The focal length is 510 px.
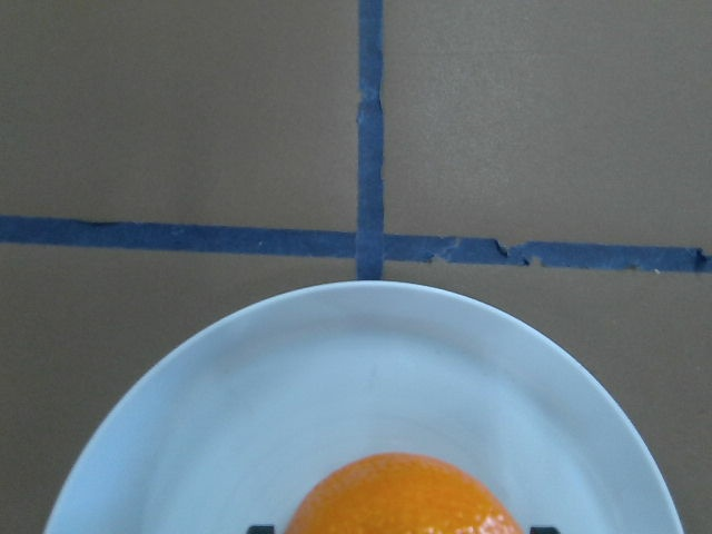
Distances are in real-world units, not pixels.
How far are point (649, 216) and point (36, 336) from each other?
223 millimetres

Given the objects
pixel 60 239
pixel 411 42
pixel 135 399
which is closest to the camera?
pixel 135 399

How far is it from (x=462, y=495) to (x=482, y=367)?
0.041 meters

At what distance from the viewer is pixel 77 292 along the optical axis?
0.174 m

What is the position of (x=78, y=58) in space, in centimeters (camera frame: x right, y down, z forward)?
(-10.5, -7.8, 19.4)

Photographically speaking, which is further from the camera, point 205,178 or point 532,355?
point 205,178

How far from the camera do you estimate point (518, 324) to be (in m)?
0.163

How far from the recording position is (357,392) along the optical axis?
16.8 cm

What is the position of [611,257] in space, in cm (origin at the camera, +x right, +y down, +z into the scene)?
(9.4, -0.3, 19.1)

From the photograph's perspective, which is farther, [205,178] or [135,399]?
[205,178]

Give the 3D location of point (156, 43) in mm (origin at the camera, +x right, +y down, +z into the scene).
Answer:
(-77, -85, 197)

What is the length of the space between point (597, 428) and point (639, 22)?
0.169 metres

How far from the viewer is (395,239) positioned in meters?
0.186

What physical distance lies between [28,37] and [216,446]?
0.168 meters

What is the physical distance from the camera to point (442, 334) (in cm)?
16.8

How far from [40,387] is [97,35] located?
0.431 ft

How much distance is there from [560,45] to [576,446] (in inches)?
6.16

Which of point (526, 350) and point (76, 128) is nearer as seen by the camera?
point (526, 350)

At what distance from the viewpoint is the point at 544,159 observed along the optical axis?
0.651 ft

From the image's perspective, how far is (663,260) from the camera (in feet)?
0.631

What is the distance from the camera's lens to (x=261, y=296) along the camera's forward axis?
0.585ft

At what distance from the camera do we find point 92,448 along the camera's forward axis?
143 millimetres

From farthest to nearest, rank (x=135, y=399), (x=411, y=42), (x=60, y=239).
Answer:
(x=411, y=42) → (x=60, y=239) → (x=135, y=399)
